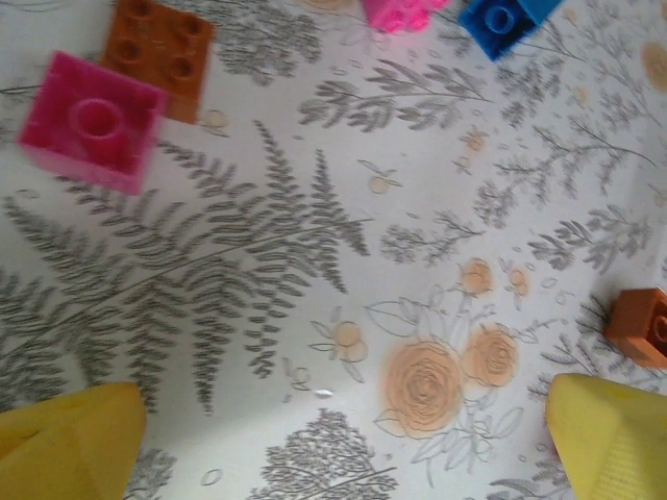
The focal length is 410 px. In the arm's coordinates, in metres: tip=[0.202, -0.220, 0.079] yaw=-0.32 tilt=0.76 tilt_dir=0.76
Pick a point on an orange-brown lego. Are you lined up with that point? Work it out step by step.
Orange-brown lego: pixel (158, 44)
Going straight down, the gripper lands at: (273, 375)
Error right in the picture ≈ -0.048 m
Error up in the picture ≈ 0.109 m
Picture right, in the arm's axes = (cos(yaw), sin(yaw)) = (cos(-0.32), sin(-0.32)) = (0.949, -0.315)
Picture up, in the arm's axes = (-sin(yaw), cos(yaw)) = (0.315, 0.949)
Move = error right · picture right + error up · picture up = -0.048 · (0.949, -0.315) + 0.109 · (0.315, 0.949) = (-0.011, 0.119) m
Goal = tip + move = (0.202, -0.220) + (-0.011, 0.119) = (0.191, -0.101) m
Distance to move = √((-0.011)² + 0.119²) = 0.120 m
Lined up (within 0.02 m)? 0.120 ≥ 0.02, so no
